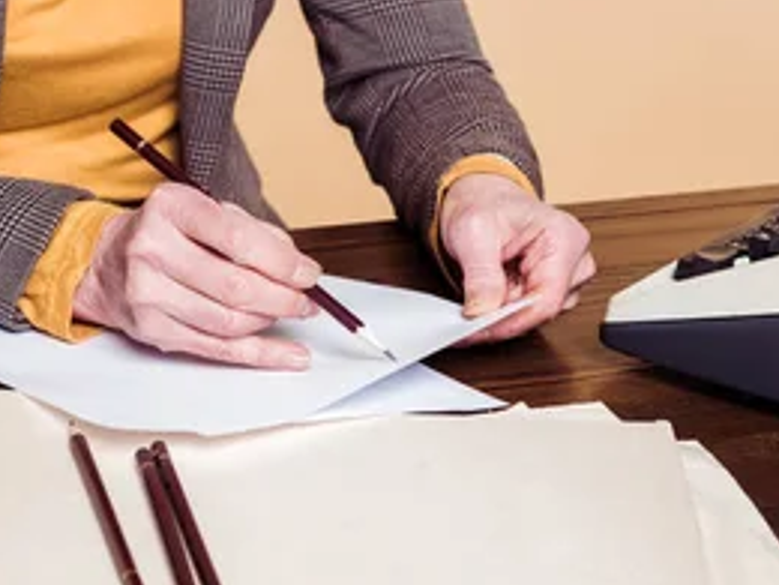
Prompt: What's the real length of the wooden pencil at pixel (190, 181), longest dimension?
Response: approximately 17.8 cm

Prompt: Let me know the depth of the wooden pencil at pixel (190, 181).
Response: approximately 159.5 cm

